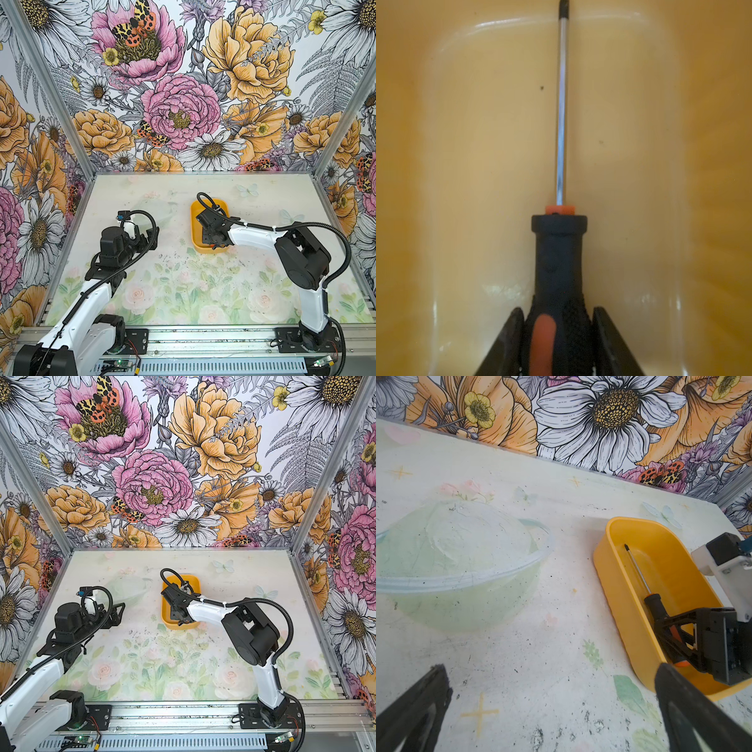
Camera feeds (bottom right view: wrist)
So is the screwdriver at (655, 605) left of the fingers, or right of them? right
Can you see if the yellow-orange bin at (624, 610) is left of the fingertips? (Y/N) N
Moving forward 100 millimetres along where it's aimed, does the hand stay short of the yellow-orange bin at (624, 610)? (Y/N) Y
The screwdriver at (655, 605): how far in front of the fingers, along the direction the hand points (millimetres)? 199 millimetres
